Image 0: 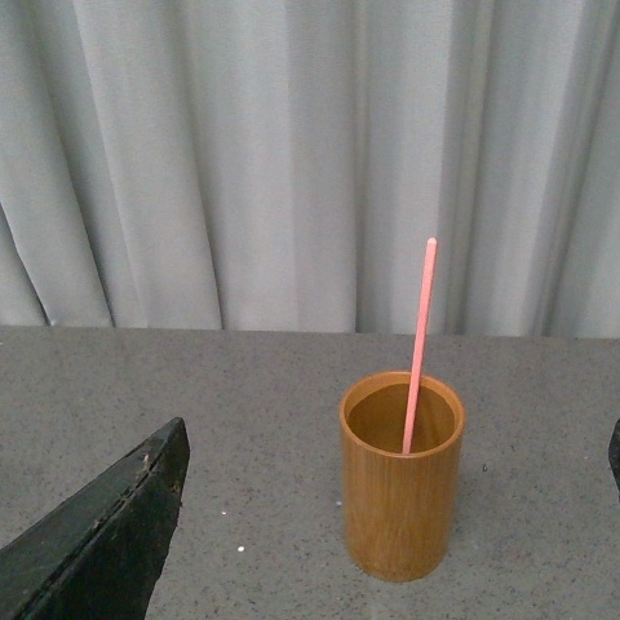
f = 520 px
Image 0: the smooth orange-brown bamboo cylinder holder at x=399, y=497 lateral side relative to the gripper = Right.
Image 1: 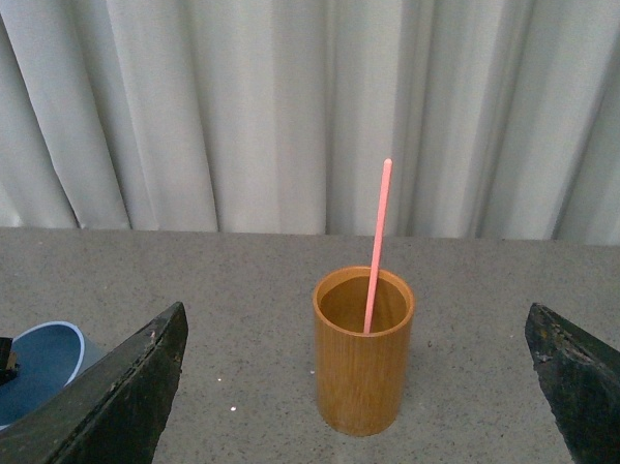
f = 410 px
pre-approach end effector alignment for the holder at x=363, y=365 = Right by 29mm, then down by 181mm.
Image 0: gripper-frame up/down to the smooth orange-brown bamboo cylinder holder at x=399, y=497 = Down by 186mm.
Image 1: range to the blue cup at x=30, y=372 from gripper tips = 349mm.
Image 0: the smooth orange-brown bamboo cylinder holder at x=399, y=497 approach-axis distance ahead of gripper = 143mm.
